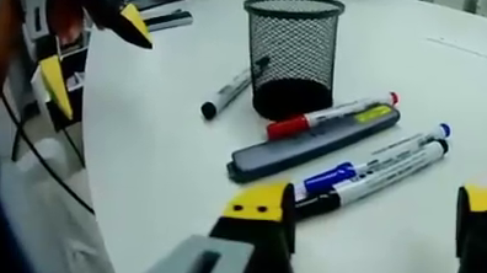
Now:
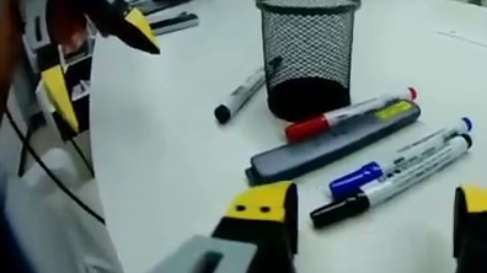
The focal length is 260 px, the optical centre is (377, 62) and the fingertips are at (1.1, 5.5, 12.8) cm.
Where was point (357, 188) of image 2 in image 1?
[330, 186]
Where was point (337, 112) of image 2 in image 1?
[318, 113]
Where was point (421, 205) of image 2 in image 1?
[396, 205]
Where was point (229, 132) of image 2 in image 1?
[215, 128]
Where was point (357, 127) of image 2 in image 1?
[335, 128]
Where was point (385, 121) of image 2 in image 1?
[363, 123]
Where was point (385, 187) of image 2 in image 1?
[357, 187]
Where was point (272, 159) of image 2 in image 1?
[252, 155]
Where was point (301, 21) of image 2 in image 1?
[285, 24]
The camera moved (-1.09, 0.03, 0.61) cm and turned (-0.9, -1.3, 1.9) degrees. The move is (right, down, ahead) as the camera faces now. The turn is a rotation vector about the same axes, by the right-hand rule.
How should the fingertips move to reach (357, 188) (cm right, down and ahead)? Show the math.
Match in image 1: (330, 186)
Lens distortion: too large to triangulate
Depth ≈ 13.9 cm
Right of the camera ≈ -1.2 cm
Down from the camera ≈ 7.4 cm
From the fingertips = (right, down, depth) − fingertips = (-1.2, 7.4, 13.9) − (1.1, 5.5, 12.8) = (-2.3, 1.9, 1.1) cm
Between the fingers? no
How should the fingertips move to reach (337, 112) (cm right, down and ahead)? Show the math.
Match in image 1: (318, 113)
Lens distortion: too large to triangulate
Depth ≈ 20.8 cm
Right of the camera = (x − centre x) × depth ÷ focal length = (337 − 377) × 20.8 ÷ 260 = -3.2 cm
Down from the camera = (y − centre y) × depth ÷ focal length = (112 − 62) × 20.8 ÷ 260 = 4.0 cm
From the fingertips = (right, down, depth) − fingertips = (-3.2, 4.0, 20.8) − (1.1, 5.5, 12.8) = (-4.3, -1.5, 8.0) cm
Between the fingers? no
